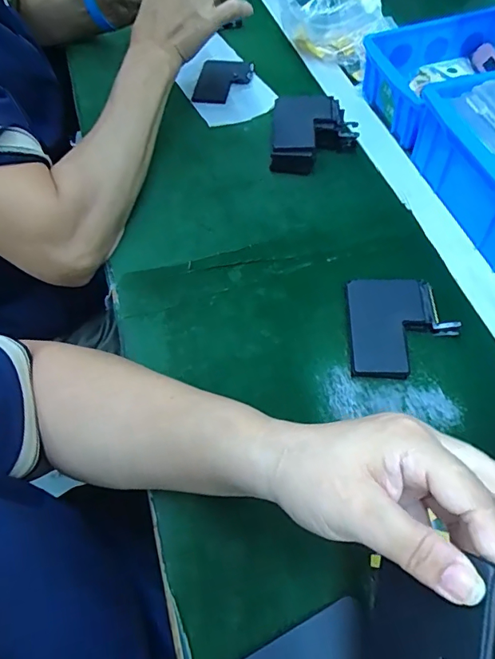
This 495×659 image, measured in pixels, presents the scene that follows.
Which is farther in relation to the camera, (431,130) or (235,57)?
(235,57)

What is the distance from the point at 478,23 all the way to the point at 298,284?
423mm

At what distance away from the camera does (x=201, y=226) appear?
0.466m

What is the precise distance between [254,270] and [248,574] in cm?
25.1

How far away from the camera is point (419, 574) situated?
0.189 m

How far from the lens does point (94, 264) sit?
1.404ft

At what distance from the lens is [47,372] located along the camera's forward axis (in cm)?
31.4

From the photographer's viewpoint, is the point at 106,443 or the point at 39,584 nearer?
the point at 39,584

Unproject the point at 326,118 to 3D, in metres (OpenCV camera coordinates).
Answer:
(0.084, -0.227, 0.502)

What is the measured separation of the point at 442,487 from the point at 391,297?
222 millimetres

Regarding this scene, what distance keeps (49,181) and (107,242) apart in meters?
0.069

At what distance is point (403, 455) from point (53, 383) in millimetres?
219

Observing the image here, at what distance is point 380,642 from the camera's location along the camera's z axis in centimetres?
27.4

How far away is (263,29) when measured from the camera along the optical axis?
2.198 ft

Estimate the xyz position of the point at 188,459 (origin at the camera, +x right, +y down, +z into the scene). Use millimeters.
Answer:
(-32, 71, 254)

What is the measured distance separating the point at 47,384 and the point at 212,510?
0.464 ft

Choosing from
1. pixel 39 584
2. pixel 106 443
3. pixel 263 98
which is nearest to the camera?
pixel 39 584

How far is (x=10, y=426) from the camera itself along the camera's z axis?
0.284 m

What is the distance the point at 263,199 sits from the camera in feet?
1.598

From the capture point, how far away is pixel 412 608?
278mm

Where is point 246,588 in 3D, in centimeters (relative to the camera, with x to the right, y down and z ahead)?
(-0.1, 16.6, 30.0)

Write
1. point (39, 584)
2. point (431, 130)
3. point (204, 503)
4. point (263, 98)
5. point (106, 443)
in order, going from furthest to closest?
point (263, 98) → point (431, 130) → point (204, 503) → point (106, 443) → point (39, 584)

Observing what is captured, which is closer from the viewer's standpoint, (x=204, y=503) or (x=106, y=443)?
(x=106, y=443)
